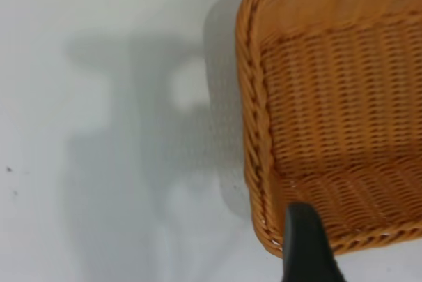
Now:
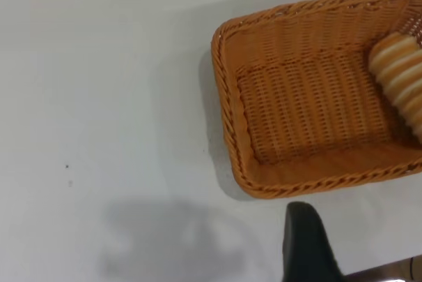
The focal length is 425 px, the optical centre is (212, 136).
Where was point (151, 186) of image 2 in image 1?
[128, 198]
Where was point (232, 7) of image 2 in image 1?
out of view
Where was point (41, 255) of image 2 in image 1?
out of view
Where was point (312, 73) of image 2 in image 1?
[369, 49]
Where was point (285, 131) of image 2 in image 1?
[321, 133]
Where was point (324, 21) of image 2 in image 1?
out of view
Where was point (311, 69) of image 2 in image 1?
[369, 42]
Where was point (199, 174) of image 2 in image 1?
[196, 185]
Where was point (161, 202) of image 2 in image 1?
[142, 221]
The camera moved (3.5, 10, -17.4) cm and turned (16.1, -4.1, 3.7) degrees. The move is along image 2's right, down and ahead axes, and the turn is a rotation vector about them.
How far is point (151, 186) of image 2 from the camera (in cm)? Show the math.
Match in image 1: (128, 198)
Lens distortion: small
With the camera's turn undone = (128, 198) rotated by (-16.1, 4.1, -3.7) degrees = (162, 332)
Parallax in y = 332 - 186 = 146 px
Pixels from centre = 332 - 136 = 196 px
Depth = (focal length · move down - pixels from centre · move ahead) / parallax = (425 · 10 - 196 · (-17.4)) / 146 = (4250 - (-3410.4)) / 146 = 7660.4 / 146 = 52.5 cm
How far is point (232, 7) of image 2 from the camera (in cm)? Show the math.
Match in image 1: out of view, so can't triangulate
Depth by eye ≈ 56.4 cm
